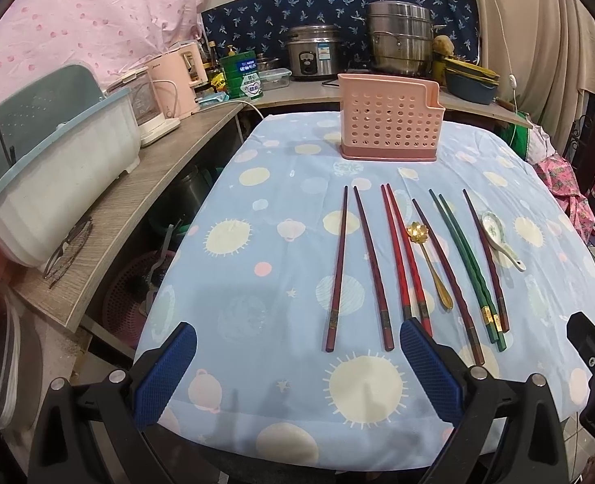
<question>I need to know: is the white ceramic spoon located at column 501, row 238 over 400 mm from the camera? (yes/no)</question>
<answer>No</answer>
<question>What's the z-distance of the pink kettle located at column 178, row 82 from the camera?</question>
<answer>591 mm</answer>
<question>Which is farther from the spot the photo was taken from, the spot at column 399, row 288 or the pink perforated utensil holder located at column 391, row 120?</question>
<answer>The pink perforated utensil holder located at column 391, row 120</answer>
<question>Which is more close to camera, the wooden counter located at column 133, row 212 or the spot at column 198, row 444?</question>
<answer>The spot at column 198, row 444</answer>
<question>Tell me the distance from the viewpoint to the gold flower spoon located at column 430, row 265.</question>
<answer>250 mm</answer>
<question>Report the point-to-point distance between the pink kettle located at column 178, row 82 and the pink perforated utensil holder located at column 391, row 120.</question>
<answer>642 mm</answer>
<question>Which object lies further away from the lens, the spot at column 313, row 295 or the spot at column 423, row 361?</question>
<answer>The spot at column 313, row 295</answer>
